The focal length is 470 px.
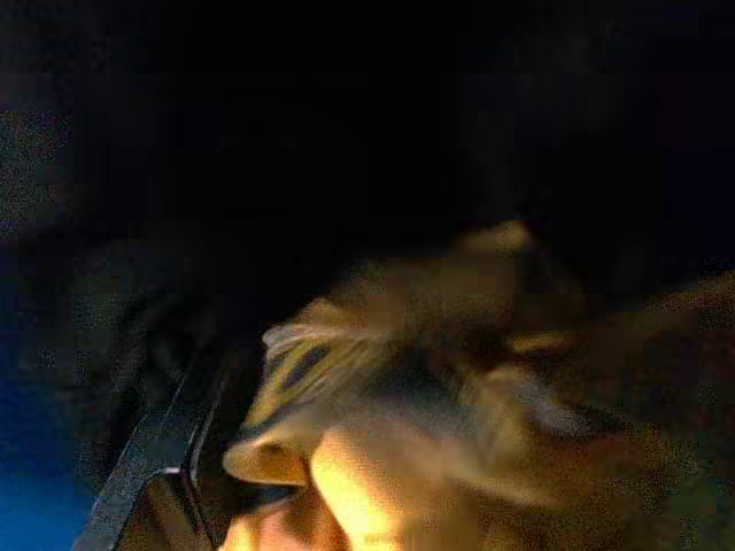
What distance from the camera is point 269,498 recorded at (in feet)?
0.24

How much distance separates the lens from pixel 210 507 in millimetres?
69

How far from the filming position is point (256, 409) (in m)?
0.08

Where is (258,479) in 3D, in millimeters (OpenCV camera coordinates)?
(-17, 33, 74)

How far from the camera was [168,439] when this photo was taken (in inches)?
2.67

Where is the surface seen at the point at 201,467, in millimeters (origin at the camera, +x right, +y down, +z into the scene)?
(-24, 28, 66)

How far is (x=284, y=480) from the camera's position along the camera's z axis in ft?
0.24

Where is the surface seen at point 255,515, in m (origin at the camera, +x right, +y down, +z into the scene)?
(-0.018, 0.039, 0.074)

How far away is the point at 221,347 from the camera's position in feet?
0.27

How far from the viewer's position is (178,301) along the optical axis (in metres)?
0.09

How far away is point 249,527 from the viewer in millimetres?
74

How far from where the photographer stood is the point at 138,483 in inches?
2.45
